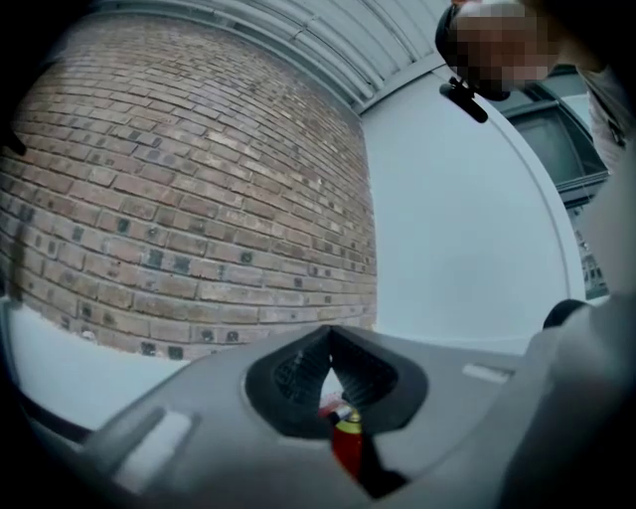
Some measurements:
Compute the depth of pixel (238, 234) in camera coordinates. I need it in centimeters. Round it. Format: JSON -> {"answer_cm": 42}
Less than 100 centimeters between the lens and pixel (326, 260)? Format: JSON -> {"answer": true}
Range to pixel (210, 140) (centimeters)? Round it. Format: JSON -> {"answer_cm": 37}
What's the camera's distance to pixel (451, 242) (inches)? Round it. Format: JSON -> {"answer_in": 26}
